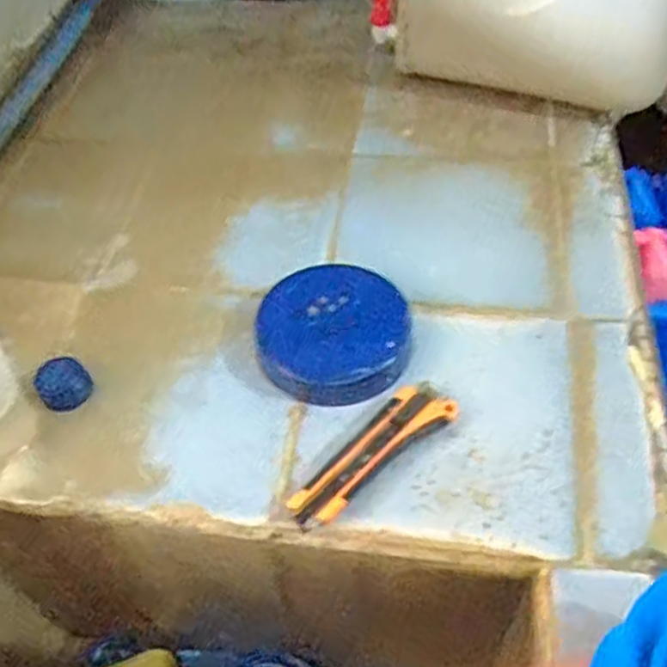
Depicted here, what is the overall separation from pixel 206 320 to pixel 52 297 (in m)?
0.140

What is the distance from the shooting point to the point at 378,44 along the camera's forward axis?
0.797 meters

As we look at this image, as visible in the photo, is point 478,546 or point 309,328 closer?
point 478,546

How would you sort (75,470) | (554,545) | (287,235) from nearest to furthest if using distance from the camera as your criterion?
(554,545), (75,470), (287,235)

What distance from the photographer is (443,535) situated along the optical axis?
432mm

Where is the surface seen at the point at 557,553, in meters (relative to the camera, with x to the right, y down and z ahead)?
(0.138, 0.136, 0.422)

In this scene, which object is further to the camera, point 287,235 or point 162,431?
point 287,235

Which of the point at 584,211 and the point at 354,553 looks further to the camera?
the point at 584,211

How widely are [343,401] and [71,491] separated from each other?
0.195 m

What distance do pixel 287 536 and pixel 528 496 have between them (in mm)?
160

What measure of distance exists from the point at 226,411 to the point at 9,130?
0.463 metres

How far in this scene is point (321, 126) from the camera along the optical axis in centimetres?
76.4

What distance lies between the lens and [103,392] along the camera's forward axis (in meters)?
0.523

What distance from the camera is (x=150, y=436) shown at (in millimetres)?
495

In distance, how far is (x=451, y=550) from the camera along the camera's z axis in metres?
0.429

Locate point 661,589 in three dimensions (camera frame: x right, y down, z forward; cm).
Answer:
(13.1, 10.2, 27.4)

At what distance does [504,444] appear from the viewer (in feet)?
1.549

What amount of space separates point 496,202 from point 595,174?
0.120 meters

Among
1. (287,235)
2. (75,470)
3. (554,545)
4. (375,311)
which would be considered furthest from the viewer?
(287,235)

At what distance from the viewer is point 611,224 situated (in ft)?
2.014

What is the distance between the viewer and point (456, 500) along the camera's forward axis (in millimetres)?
448

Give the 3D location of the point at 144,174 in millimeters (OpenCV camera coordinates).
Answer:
(-193, -162, 701)

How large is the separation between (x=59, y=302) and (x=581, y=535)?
44.3 centimetres
